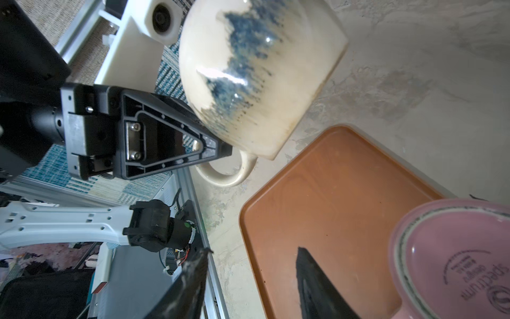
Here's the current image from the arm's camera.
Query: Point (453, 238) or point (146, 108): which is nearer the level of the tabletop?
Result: point (453, 238)
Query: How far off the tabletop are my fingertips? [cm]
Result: 20.8 cm
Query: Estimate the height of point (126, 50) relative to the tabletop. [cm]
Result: 29.3 cm
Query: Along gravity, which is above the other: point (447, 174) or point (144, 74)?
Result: point (144, 74)
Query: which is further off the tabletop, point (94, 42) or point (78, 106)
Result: point (94, 42)
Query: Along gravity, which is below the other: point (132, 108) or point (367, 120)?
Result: point (367, 120)
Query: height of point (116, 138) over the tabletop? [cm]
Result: 27.0 cm
